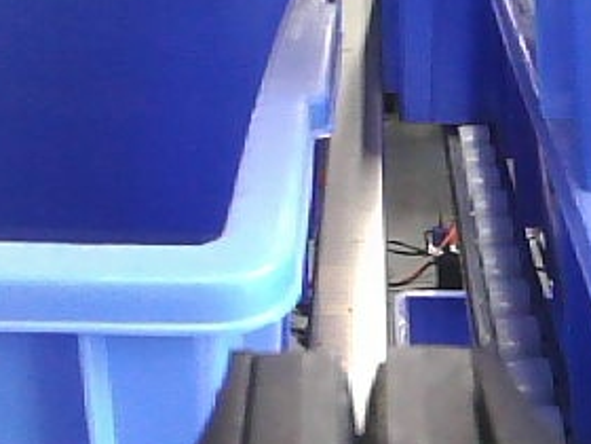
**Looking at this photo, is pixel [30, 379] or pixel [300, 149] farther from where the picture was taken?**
pixel [300, 149]

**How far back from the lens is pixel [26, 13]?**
54.9 centimetres

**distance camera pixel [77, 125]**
57.5 centimetres

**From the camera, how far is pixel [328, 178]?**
57.4 centimetres

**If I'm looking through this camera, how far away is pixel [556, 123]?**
32.3 centimetres

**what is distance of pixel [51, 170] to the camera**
58.5 centimetres

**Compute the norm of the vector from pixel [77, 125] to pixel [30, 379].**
35.3 centimetres

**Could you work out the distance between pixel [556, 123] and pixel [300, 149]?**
9.3 centimetres

